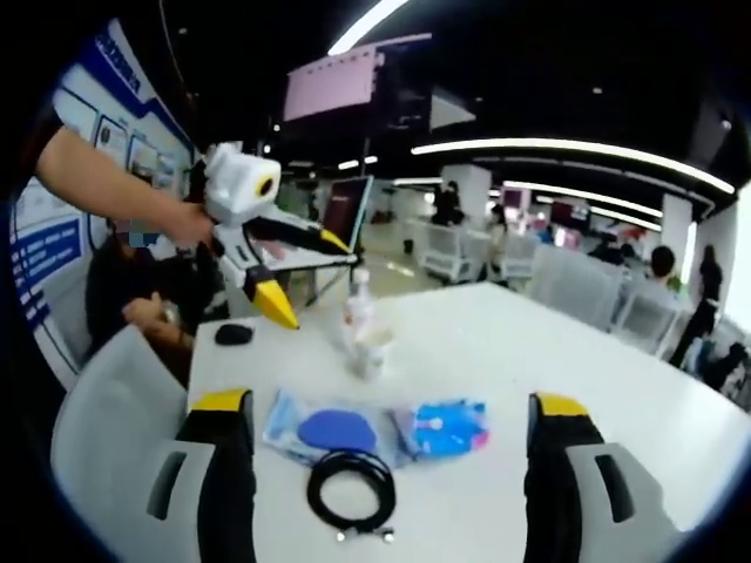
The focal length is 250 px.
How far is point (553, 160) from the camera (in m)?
3.756
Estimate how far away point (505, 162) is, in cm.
454.7
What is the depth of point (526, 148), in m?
3.985
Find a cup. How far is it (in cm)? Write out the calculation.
Location: (373, 343)
Edges: (374, 327), (374, 379)
Apparent size = 379 − 327 = 52 px
Actual size ≈ 9.8 cm
Distance = focal length × actual size / apparent size = 250 × 9.8 / 52 = 47.1 cm
